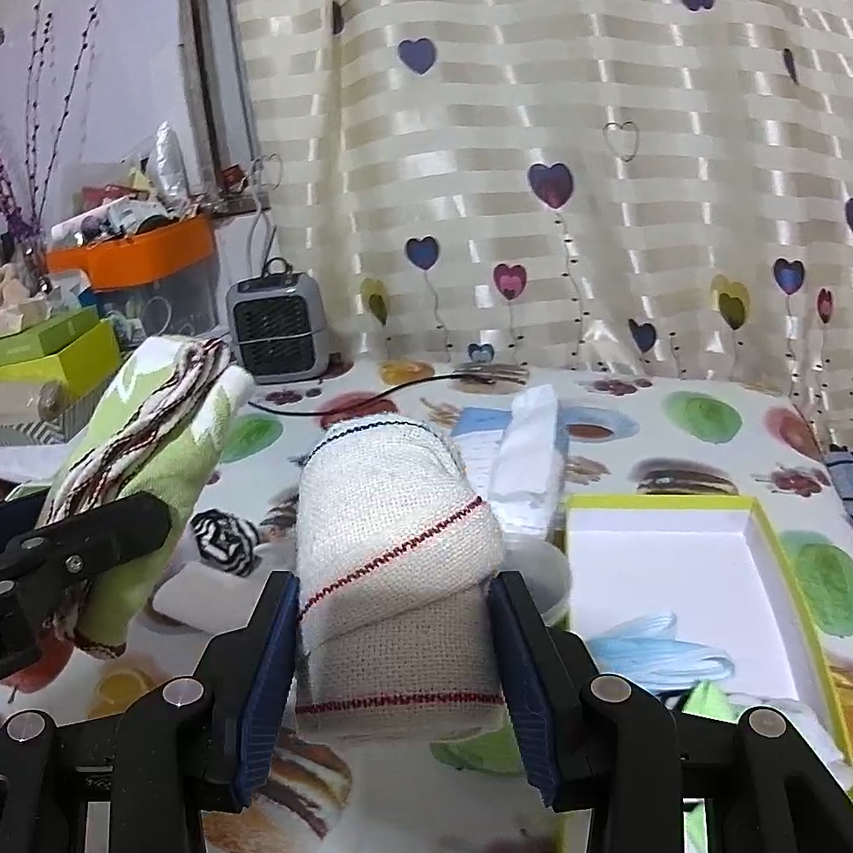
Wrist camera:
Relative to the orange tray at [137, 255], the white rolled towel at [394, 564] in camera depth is closer.
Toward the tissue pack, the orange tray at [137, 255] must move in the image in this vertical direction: down.
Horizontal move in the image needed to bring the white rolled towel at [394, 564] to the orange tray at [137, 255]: left.
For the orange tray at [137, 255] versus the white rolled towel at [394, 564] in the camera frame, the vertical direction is up.
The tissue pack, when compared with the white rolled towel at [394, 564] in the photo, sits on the right.
